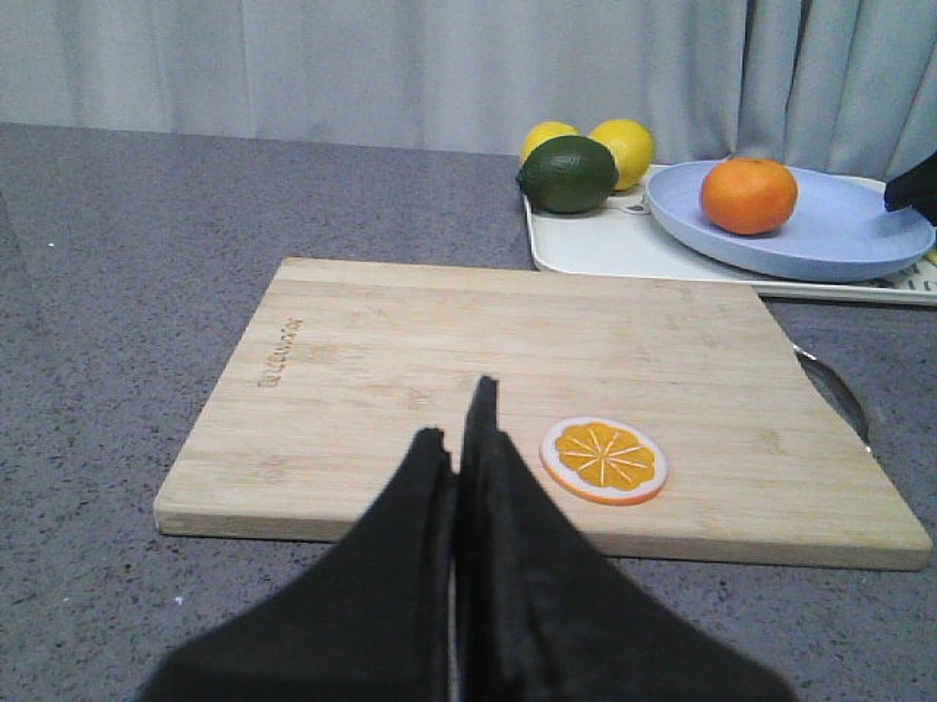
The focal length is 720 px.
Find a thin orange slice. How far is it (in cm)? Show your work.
Position in the image: (606, 461)
Endpoints: (542, 442), (665, 479)
Size in the image = sqrt((665 - 542)^2 + (479 - 442)^2) = 128 px
Physical size ≈ 5.8 cm
Depth = focal length * physical size / size in the image = 720 * 5.8 / 128 = 32.6 cm
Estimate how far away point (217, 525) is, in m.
0.300
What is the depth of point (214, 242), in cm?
55.4
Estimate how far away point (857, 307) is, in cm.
52.5
